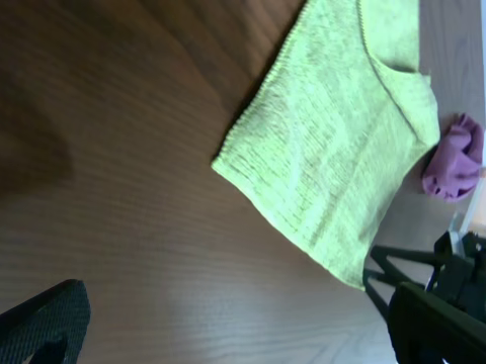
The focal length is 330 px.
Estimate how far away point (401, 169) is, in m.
0.402
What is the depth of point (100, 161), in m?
0.132
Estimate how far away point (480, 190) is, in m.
1.133
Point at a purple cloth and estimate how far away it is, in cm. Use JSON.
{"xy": [452, 173], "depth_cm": 51.9}
